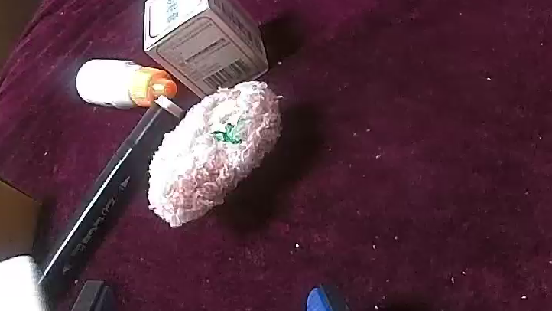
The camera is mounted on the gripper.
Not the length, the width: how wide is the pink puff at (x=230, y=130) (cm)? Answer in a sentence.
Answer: In reality, the pink puff at (x=230, y=130) is 3.0 cm wide.
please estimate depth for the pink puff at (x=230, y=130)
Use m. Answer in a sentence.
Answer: Along the camera's viewing axis, the pink puff at (x=230, y=130) is 0.156 m out.
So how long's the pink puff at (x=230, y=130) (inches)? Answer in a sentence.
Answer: The object referred to as the pink puff at (x=230, y=130) is roughly 2.3 in long.
